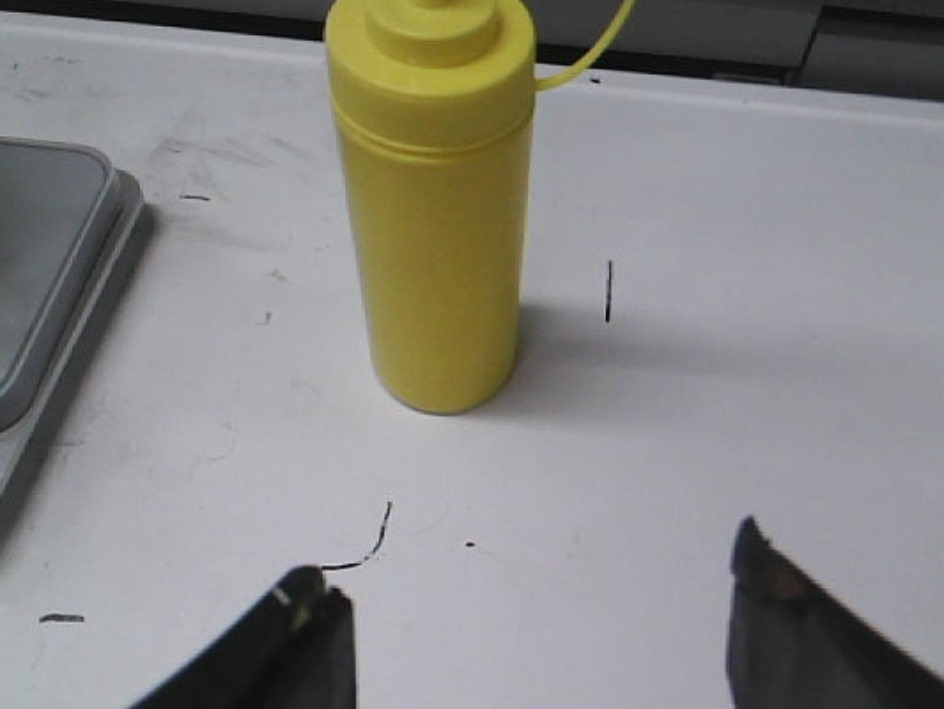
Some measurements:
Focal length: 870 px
Say whether the arm needs to shift left or right to align with the bottle.
=> left
Vertical misalignment, gripper frame, to the bottle: how much and which way in inches? Roughly is fine. Count down as positive.
=> -3
The bottle: still ahead of the fingertips after they advance 4 inches in the direction they face? Answer yes or no.
=> Yes
